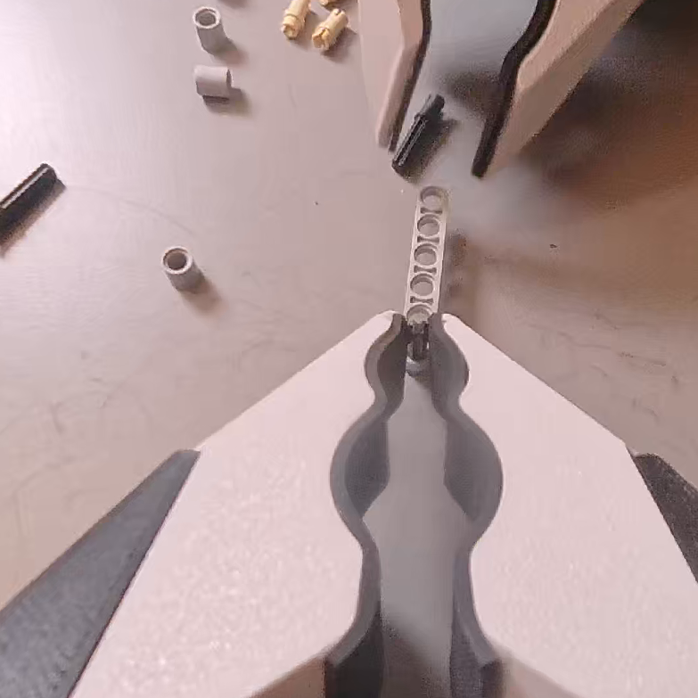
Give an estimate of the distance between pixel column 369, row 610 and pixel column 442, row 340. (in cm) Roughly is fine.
6 cm
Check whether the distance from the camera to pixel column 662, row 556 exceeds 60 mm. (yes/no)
yes
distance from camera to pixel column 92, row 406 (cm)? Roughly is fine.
17 cm
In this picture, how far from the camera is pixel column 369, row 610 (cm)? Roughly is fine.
7 cm
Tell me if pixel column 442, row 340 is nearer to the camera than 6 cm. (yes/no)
no
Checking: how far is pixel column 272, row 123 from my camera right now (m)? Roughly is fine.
0.20 m
